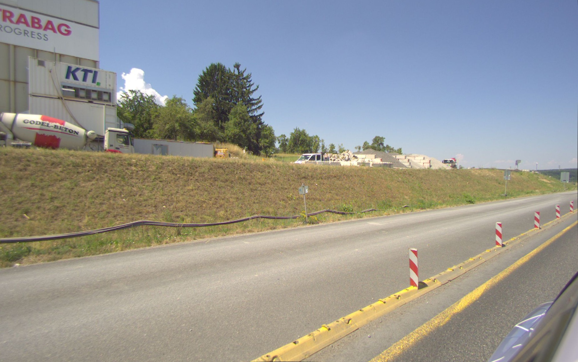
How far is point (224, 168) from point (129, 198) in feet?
15.9

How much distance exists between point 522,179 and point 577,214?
47.6 m

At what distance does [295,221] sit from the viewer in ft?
35.4

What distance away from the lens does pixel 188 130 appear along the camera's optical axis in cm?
5322

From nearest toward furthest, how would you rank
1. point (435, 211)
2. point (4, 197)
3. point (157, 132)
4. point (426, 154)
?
point (4, 197) → point (435, 211) → point (157, 132) → point (426, 154)

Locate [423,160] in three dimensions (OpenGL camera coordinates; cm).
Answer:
(2860, 342, -6167)

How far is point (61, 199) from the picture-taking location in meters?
9.25

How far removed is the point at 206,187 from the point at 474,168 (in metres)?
42.5

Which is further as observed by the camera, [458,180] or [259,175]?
[458,180]

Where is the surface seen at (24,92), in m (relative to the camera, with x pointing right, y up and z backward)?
(-23.03, 7.26, -26.44)

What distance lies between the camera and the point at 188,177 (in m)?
12.8

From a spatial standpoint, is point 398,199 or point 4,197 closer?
point 4,197

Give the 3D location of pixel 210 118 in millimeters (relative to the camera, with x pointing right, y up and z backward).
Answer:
(-15771, 12062, -63433)

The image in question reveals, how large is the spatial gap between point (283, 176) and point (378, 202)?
20.1 feet

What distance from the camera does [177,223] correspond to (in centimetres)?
1006

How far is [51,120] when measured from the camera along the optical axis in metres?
21.5

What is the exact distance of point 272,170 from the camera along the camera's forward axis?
16.5 meters

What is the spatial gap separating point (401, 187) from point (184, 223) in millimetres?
17743

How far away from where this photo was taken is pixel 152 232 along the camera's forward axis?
857cm

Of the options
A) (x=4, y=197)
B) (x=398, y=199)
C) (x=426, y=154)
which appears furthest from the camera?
(x=426, y=154)

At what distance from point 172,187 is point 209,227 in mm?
3153

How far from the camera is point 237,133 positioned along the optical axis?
64.9m

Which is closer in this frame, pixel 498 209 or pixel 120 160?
pixel 120 160
